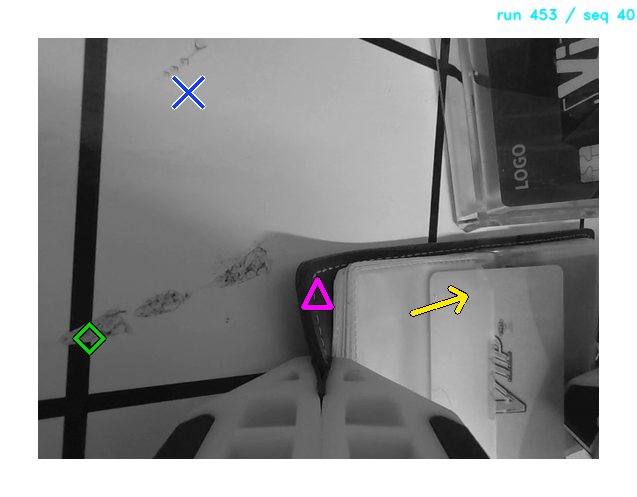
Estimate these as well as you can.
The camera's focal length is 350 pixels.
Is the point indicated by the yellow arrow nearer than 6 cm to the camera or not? No.
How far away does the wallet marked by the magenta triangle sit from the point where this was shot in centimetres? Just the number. 9.2
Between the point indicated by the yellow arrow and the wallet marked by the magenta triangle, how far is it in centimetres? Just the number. 4.9
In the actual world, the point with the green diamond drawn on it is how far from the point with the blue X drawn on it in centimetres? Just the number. 5.9
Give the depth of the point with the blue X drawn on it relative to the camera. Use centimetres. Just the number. 8.0
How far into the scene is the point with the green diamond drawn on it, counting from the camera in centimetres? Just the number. 7.3
